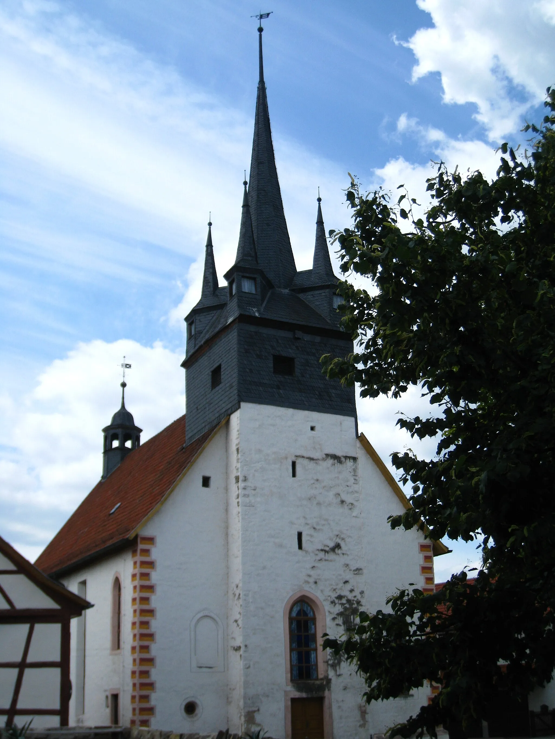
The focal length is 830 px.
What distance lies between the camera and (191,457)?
763 inches

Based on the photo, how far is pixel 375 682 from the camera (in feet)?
50.8

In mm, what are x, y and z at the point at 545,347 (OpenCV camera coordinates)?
(2731, -224, 8438)

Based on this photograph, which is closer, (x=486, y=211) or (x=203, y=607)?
(x=486, y=211)

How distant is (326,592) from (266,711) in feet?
9.49

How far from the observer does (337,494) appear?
64.3ft

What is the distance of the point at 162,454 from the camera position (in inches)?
949

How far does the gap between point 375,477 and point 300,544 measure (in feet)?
9.23

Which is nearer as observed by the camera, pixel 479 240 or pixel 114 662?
pixel 479 240

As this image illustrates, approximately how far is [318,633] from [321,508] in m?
2.80

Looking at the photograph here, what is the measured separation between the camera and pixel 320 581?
61.0 feet

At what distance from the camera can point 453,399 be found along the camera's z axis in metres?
8.93

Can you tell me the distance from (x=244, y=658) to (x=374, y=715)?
3.34 m

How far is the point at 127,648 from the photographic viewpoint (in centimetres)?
1780

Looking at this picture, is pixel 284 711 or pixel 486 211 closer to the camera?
pixel 486 211

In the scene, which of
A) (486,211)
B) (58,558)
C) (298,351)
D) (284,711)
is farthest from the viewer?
(58,558)

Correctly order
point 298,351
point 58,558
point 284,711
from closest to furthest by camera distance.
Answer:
point 284,711, point 298,351, point 58,558

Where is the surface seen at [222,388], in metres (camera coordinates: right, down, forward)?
(-1.35, 0.47, 20.36)

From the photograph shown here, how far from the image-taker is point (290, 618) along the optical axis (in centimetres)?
1805

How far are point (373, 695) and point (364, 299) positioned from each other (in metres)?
4.75

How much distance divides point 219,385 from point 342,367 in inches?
408

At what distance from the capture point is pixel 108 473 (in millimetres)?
31516

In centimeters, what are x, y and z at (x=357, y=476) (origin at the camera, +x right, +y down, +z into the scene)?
(192, 260, 2003)
